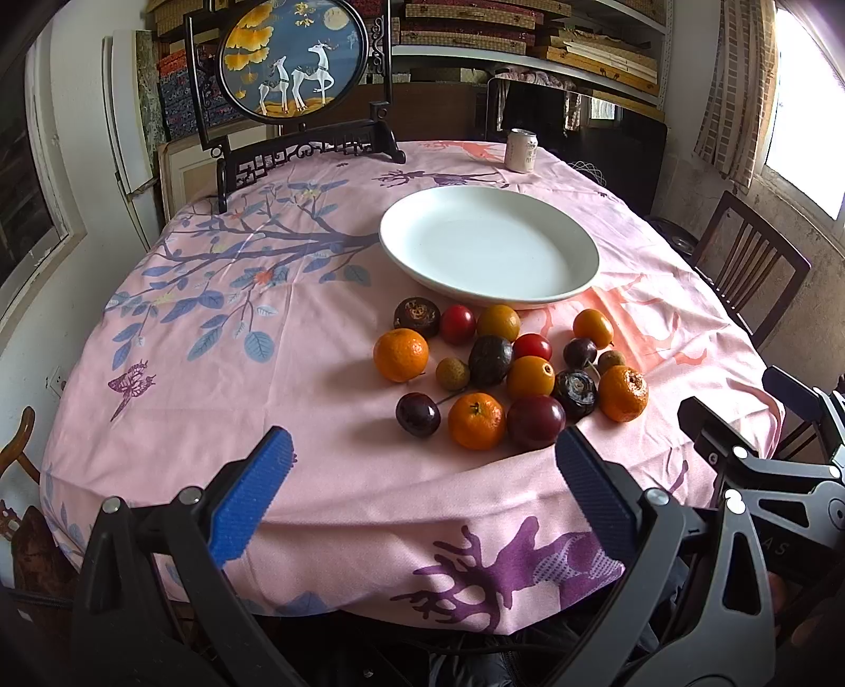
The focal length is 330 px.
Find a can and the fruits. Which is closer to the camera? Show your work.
Can: pixel (521, 150), depth ≈ 56.6 cm
Fruits: pixel (502, 368), depth ≈ 22.6 cm
Depths: 22.6 < 56.6
Closer to the camera: fruits
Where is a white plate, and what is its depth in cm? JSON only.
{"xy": [489, 245], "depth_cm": 37.3}
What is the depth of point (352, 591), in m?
0.137
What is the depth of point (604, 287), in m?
0.337
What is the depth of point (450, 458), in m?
0.200
